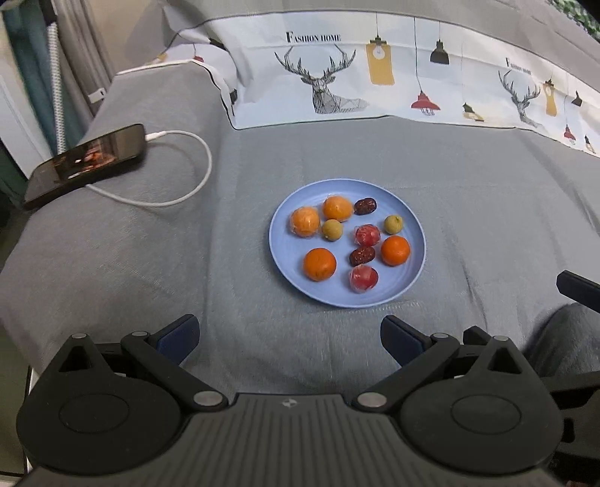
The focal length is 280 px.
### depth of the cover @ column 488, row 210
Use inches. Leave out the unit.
15.0

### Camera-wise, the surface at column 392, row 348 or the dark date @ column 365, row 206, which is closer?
surface at column 392, row 348

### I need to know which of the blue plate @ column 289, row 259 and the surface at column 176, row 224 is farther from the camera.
blue plate @ column 289, row 259

